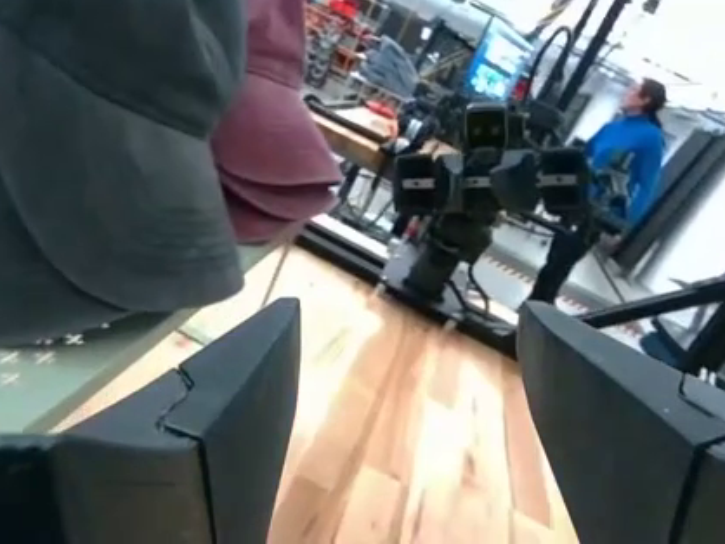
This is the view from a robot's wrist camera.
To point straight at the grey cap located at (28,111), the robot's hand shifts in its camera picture up.
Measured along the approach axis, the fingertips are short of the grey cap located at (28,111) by 10.9 centimetres.
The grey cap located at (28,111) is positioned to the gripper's left.
